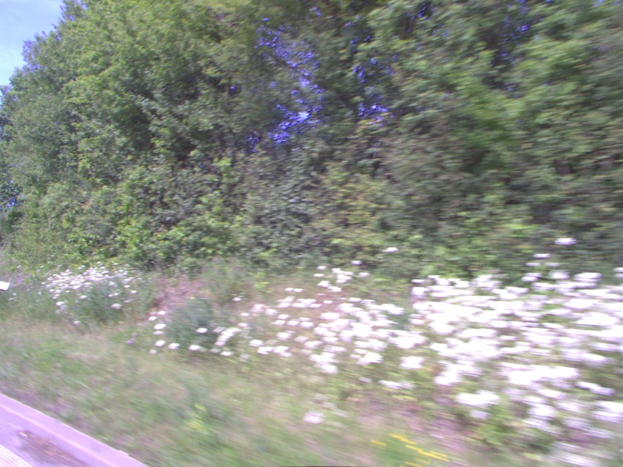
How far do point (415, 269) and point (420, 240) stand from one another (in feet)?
1.62

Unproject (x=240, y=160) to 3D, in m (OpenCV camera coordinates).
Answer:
(-1.65, -1.64, 9.02)

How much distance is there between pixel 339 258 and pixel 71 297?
20.3ft

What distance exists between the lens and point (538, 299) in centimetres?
437

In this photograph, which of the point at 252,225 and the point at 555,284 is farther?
the point at 252,225

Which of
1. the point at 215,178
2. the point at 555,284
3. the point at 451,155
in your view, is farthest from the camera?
the point at 215,178

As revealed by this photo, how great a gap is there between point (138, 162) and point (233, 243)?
18.9 ft

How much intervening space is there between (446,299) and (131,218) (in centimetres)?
926

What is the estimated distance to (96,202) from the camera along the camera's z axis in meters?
11.5

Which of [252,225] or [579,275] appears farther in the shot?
[252,225]

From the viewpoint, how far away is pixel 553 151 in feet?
15.3

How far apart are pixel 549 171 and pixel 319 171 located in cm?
391

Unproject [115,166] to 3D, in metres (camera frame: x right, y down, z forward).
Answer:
(-5.80, -1.90, 11.50)

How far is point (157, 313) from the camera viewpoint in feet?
25.0

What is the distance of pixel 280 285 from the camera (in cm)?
663

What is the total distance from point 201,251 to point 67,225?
5937mm

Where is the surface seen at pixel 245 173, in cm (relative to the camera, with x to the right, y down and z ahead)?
(-148, -129, 864)

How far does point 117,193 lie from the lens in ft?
35.9

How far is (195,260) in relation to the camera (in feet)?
28.7

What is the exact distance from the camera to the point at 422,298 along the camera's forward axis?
4482 mm

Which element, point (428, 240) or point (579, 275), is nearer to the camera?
point (579, 275)

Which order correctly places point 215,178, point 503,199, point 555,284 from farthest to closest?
point 215,178, point 503,199, point 555,284

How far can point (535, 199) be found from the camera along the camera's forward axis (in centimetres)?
466
